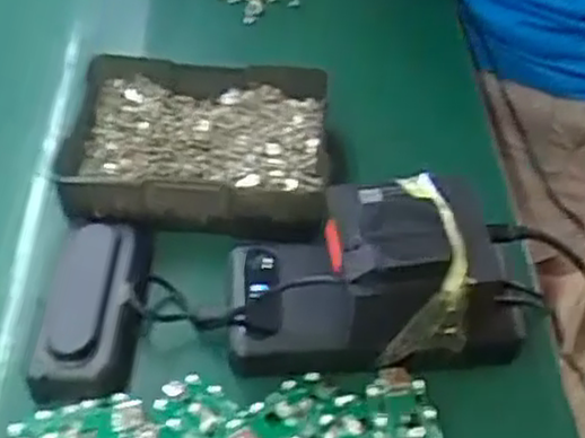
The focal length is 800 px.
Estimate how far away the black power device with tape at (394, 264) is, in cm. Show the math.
Endpoints: (229, 282), (506, 271)
Real size ~ 14.2 cm
Apparent size = sqrt((506 - 229)**2 + (282 - 271)**2) = 277 px
Depth = focal length * real size / apparent size = 800 * 14.2 / 277 = 41.0 cm
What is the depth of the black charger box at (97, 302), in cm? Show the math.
Endpoints: (108, 224), (73, 402)
Real size ~ 9.9 cm
Apparent size = sqrt((108 - 73)**2 + (402 - 224)**2) = 181 px
Depth = focal length * real size / apparent size = 800 * 9.9 / 181 = 43.8 cm
